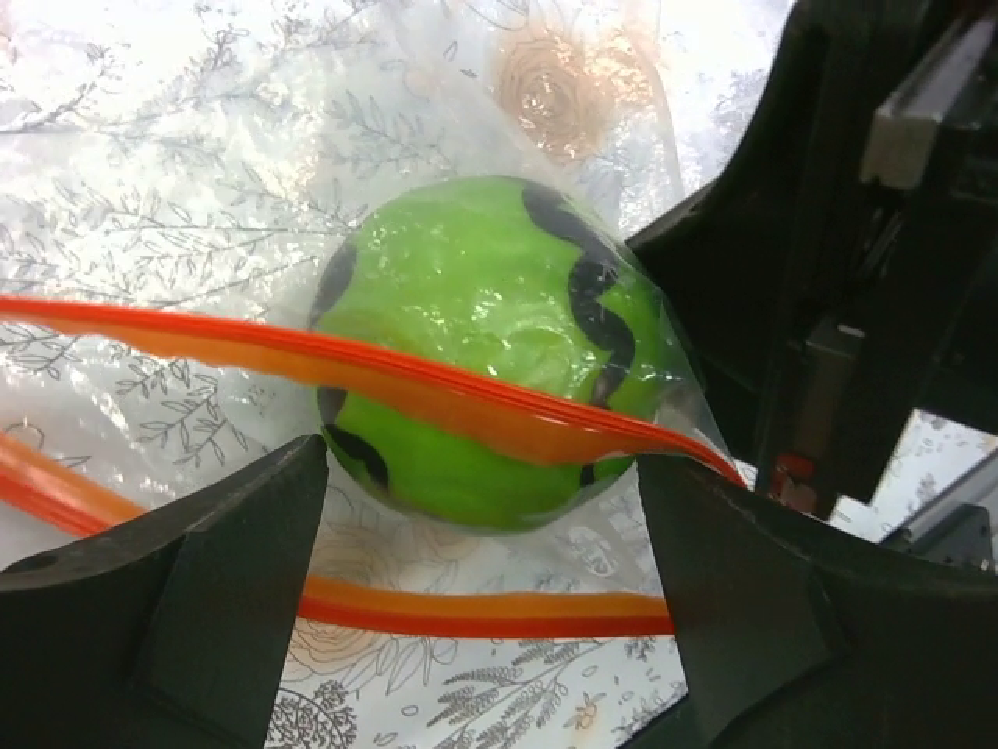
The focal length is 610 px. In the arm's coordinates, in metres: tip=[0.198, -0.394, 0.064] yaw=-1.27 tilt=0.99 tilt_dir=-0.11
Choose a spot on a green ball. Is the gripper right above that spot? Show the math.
Green ball: at (490, 276)
Spot straight below the gripper: (481, 454)
Error right in the image ≈ -0.018 m
Error up in the image ≈ 0.037 m
Image right, in the arm's axes = (cos(yaw), sin(yaw)) = (cos(-1.27), sin(-1.27)) = (0.296, -0.955)
Image up, in the arm's axes = (-sin(yaw), cos(yaw)) = (0.955, 0.296)
Move = error right × image right + error up × image up = -0.018 × (0.296, -0.955) + 0.037 × (0.955, 0.296) = (0.030, 0.028) m
New position = tip + move = (0.198, -0.394) + (0.030, 0.028) = (0.228, -0.366) m
Length of the move = √(0.030² + 0.028²) = 0.041 m
Lined up (within 0.02 m)? 0.041 ≥ 0.02, so no
